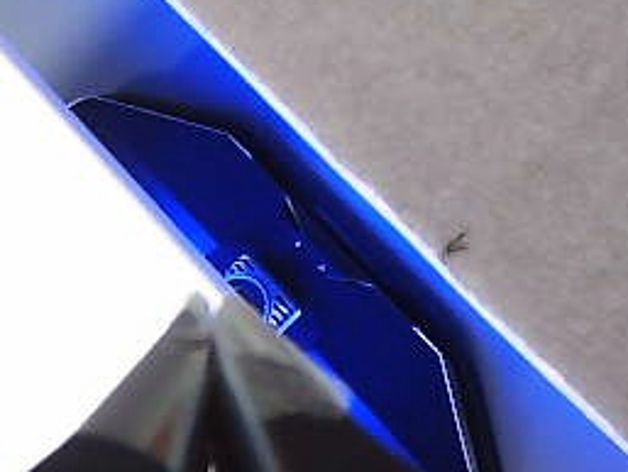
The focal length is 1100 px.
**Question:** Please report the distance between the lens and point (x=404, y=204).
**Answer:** 33.2 cm

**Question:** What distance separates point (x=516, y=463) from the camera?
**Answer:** 107.5 cm

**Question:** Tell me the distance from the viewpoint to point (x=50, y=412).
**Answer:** 34.4 cm

